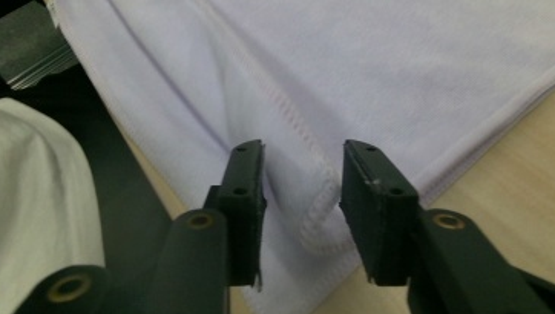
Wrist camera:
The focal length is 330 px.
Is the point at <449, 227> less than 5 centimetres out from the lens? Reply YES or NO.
NO
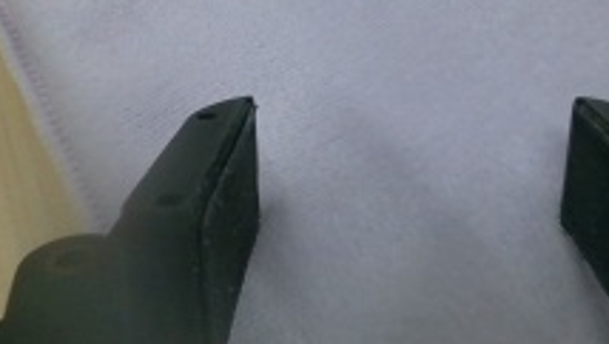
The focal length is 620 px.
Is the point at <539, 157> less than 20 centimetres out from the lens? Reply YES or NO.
YES
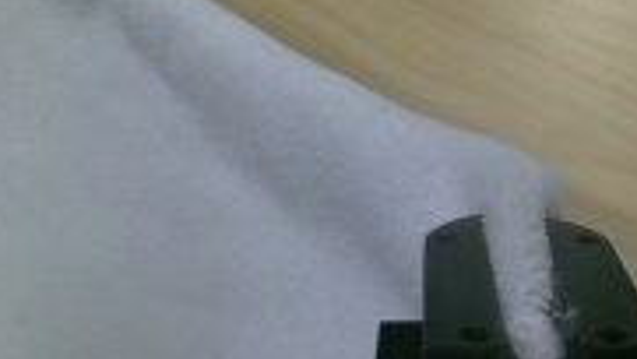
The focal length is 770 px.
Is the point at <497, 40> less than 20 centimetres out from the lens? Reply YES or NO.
NO
